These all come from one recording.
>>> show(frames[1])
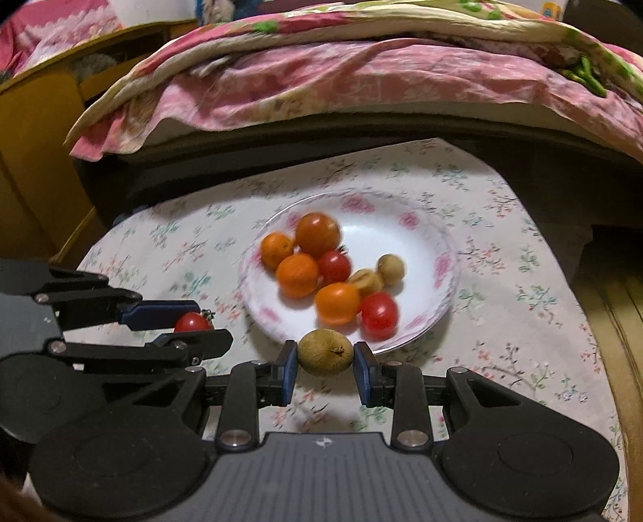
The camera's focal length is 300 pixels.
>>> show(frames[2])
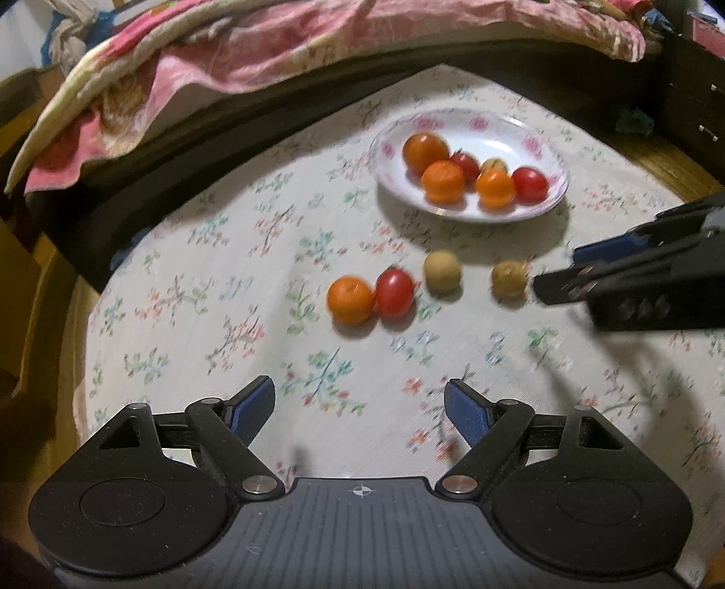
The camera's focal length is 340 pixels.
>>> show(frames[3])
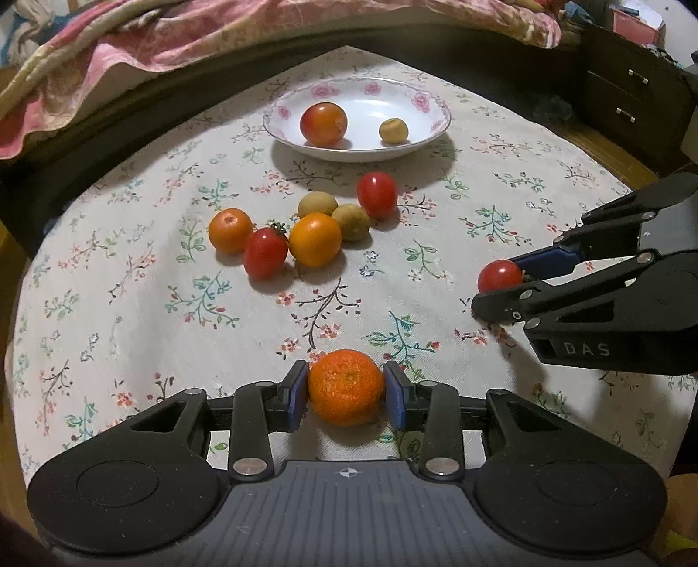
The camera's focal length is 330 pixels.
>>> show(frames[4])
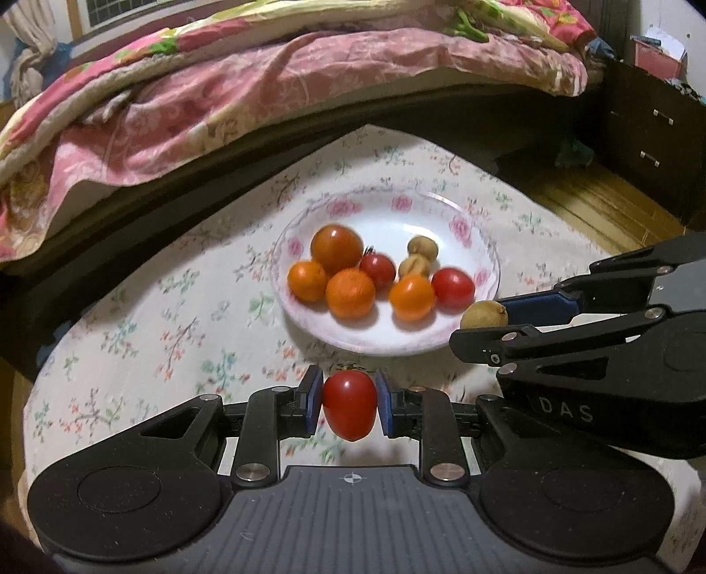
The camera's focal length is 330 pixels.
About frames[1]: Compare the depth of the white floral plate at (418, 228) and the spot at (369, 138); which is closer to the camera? white floral plate at (418, 228)
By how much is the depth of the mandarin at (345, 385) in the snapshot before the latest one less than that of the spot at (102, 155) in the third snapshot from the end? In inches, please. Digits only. 4.3
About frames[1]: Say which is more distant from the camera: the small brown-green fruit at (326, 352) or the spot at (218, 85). spot at (218, 85)
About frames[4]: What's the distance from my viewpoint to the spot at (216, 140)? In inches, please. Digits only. 11.0
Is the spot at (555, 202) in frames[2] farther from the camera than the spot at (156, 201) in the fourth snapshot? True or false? False
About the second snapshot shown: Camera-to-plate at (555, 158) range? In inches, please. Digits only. 10.3
